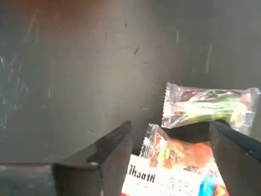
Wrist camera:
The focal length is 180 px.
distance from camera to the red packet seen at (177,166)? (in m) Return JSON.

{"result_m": 0.139}

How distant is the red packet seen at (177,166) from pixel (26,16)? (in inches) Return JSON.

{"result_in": 7.8}

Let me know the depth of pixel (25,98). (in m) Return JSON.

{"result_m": 0.180}

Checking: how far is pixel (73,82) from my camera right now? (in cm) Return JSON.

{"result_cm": 17.2}

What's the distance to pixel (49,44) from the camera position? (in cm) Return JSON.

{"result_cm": 17.7}

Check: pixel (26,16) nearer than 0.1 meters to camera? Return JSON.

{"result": false}

